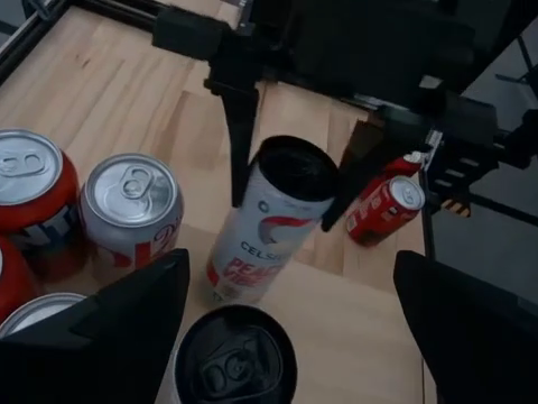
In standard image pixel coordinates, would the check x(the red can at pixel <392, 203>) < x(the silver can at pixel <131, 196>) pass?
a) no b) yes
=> a
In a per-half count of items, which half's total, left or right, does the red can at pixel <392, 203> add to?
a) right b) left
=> a
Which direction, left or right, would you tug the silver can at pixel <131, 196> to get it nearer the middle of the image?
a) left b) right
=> b
